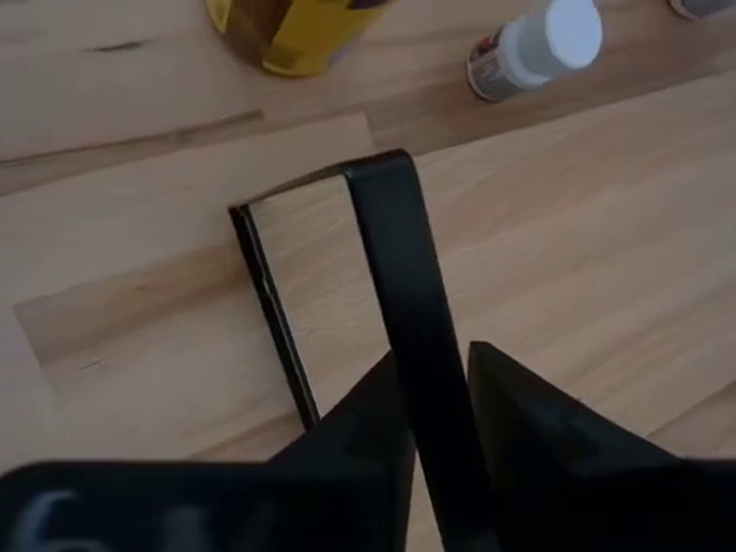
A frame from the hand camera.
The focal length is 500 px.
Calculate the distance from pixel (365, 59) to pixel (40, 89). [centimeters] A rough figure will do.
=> Somewhere around 14 cm.
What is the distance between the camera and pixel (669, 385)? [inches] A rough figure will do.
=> That's 12 in.
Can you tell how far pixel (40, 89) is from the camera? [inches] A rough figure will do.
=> 8 in or so.
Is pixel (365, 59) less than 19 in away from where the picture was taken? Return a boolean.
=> true
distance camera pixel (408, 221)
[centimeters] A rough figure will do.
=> It's roughly 8 cm from the lens.
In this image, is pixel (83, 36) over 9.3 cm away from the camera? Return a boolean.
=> true
